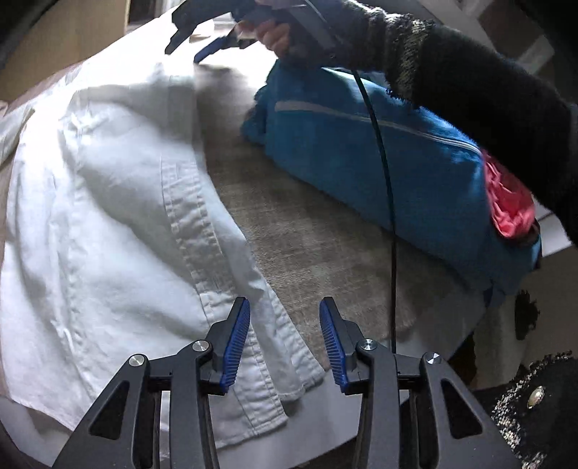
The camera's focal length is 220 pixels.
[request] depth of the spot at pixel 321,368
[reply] 14 cm
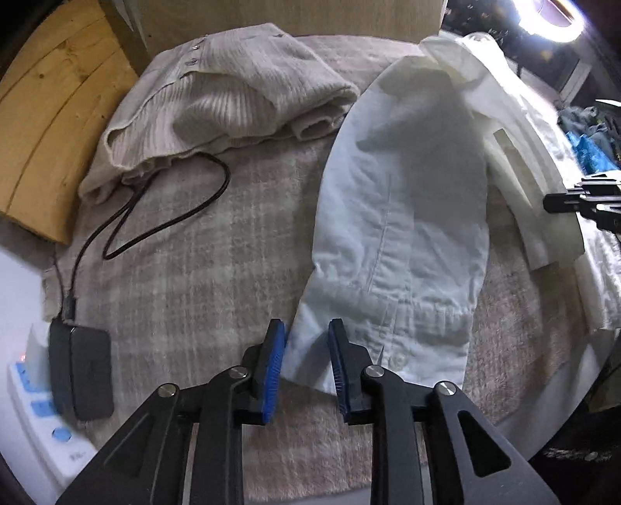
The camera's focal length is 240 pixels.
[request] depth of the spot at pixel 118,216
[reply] 17 cm
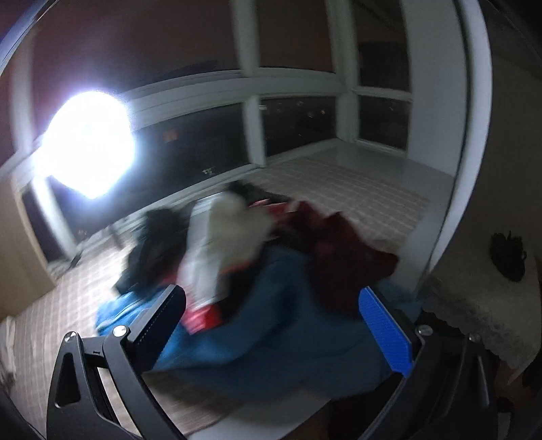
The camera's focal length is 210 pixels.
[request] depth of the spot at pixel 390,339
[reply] 7 cm
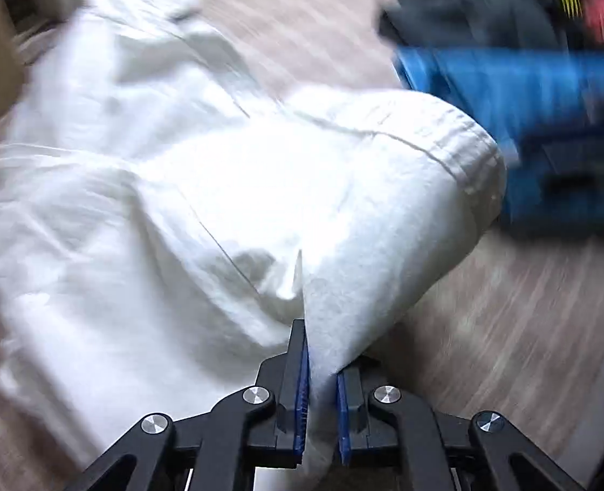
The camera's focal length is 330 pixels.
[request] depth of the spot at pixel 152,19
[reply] 24 cm
